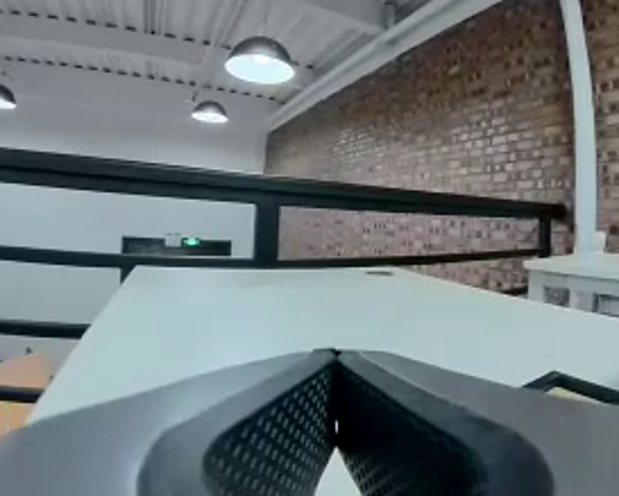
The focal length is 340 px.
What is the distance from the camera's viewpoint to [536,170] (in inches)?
68.64

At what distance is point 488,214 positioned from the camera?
1.289 meters

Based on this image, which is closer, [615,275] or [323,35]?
[615,275]

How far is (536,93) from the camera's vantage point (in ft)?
5.502

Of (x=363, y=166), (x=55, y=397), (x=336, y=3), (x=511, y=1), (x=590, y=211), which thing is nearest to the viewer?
(x=55, y=397)

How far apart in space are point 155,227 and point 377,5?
4.762m

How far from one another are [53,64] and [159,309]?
603.0 centimetres

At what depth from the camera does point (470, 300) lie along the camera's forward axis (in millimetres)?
532

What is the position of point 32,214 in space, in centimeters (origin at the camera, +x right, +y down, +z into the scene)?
(-417.7, -35.8, 445.5)

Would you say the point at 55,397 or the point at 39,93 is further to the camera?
the point at 39,93

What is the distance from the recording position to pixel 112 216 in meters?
5.163

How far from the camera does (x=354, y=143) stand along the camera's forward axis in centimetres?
351.3

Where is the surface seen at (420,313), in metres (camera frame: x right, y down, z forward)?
(0.152, 0.094, 0.463)

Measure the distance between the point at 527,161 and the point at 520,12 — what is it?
1.043 metres

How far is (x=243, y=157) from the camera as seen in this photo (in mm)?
5711

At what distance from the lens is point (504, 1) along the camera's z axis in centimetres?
176.7

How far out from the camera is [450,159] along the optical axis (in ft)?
7.755

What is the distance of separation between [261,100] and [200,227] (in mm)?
2490

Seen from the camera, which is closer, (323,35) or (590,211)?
(590,211)

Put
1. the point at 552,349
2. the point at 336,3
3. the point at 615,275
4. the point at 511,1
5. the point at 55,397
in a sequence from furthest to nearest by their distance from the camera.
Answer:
the point at 336,3, the point at 511,1, the point at 615,275, the point at 552,349, the point at 55,397

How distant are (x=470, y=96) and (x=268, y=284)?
2.277 meters

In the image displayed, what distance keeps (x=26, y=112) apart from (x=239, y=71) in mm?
4129

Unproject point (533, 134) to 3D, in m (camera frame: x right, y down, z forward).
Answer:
(1.353, -0.646, 1.730)
